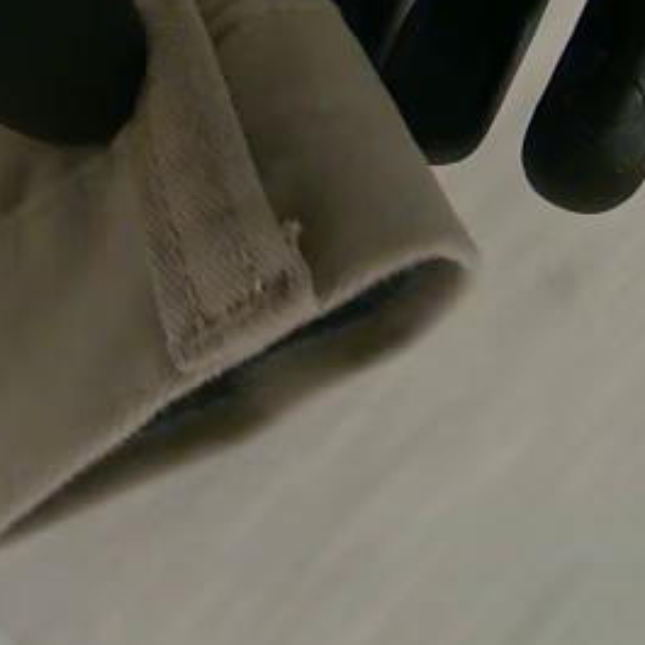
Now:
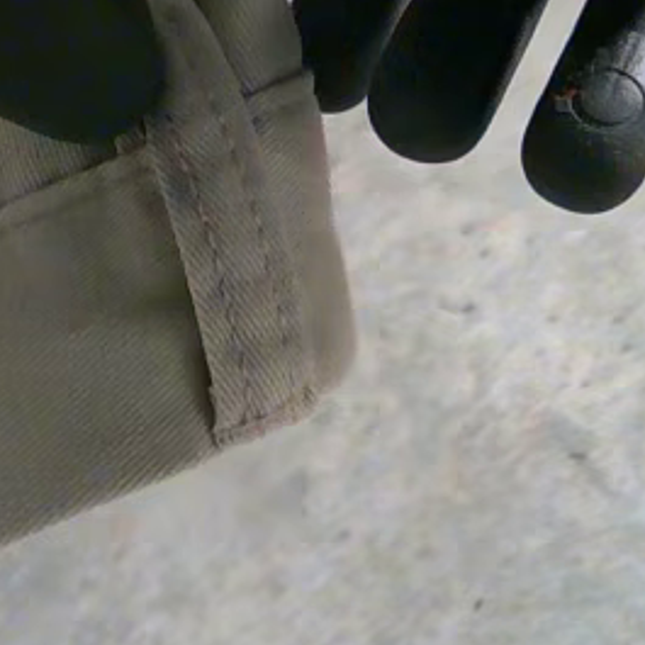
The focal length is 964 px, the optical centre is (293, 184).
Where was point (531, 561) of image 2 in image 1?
out of view
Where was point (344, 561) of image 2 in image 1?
out of view
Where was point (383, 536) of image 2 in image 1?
out of view
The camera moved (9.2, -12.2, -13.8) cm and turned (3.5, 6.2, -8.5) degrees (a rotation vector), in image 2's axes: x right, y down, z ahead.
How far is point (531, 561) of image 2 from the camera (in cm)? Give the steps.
Same point in image 1: out of view, so can't triangulate
Depth ≈ 64.1 cm
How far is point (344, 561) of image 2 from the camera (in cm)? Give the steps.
Same point in image 1: out of view, so can't triangulate
Depth ≈ 64.9 cm
